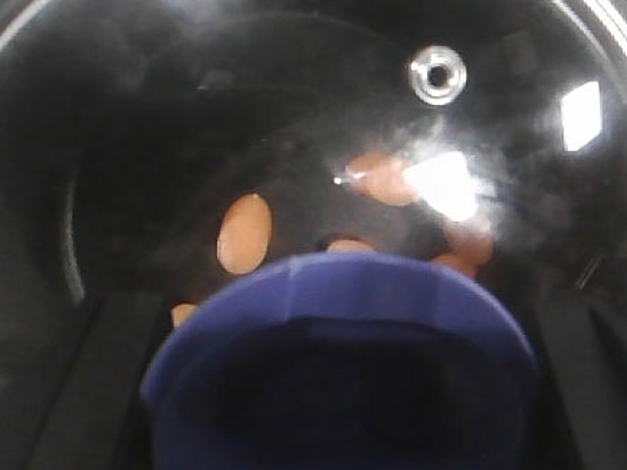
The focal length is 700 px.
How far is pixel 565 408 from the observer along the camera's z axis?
0.291ft

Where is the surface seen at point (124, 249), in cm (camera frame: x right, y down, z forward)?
(-6.5, 0.5, 24.6)

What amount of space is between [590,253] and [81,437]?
16.2 cm

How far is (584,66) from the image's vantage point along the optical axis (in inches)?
7.83

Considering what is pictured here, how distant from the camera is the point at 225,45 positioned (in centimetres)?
22.6

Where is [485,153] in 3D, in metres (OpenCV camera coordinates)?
(0.059, -0.028, 0.238)

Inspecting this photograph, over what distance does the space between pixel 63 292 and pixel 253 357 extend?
0.500 ft

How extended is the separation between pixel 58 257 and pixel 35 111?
54 millimetres

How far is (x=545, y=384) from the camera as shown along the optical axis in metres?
0.096

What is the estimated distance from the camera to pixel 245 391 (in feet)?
0.314

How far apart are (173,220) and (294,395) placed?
15.9 cm

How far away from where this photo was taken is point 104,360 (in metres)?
0.094

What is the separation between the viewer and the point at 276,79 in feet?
0.773

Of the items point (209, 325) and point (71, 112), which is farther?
point (71, 112)

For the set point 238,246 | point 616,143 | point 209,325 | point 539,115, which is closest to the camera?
point 209,325

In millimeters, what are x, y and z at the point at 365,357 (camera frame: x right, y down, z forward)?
(7, 16, 95)

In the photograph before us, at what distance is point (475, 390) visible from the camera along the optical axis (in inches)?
3.74

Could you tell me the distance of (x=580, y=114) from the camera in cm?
20.7

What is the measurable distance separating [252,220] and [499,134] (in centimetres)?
8.9

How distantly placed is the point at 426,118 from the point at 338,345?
0.162m

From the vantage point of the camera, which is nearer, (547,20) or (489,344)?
(489,344)

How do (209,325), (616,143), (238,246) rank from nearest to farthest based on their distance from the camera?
(209,325) < (616,143) < (238,246)

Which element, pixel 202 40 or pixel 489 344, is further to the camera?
pixel 202 40
